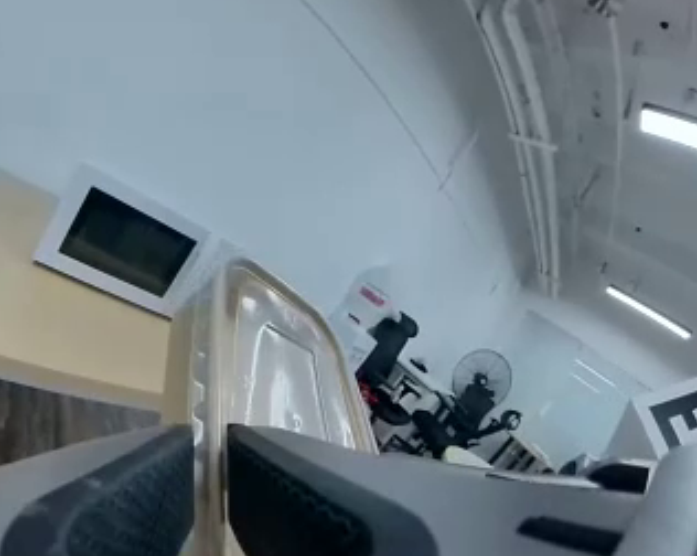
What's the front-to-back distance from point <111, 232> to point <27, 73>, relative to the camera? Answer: 19 cm
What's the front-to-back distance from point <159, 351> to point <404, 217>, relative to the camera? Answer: 227 cm
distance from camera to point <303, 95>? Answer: 176 cm
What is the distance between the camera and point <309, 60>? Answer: 169 cm
